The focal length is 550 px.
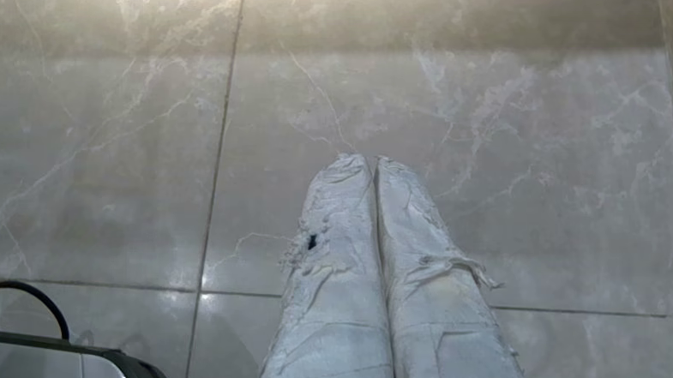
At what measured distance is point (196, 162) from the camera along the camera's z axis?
719 mm

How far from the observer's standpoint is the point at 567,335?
0.595 meters

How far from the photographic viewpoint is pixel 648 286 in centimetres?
60.4

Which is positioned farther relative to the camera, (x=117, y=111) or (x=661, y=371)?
(x=117, y=111)

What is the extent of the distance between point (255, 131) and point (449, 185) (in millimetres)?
258

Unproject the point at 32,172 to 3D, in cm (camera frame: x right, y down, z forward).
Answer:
(-41.4, -2.2, 73.9)

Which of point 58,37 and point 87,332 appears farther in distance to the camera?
point 58,37

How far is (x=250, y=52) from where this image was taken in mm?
772

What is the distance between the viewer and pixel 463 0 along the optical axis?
770 millimetres

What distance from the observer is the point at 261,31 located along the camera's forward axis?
78.4 centimetres

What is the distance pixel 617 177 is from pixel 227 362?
50.2 cm

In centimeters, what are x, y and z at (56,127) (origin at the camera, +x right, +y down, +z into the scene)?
(-39.1, -8.6, 76.2)

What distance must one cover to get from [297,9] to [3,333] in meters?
0.560

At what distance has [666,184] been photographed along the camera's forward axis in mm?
645

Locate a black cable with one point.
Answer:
(62, 321)

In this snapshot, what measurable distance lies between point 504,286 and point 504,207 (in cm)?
9.6

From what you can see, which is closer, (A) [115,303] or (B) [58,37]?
(A) [115,303]

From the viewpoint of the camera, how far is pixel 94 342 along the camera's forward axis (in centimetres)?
64.2
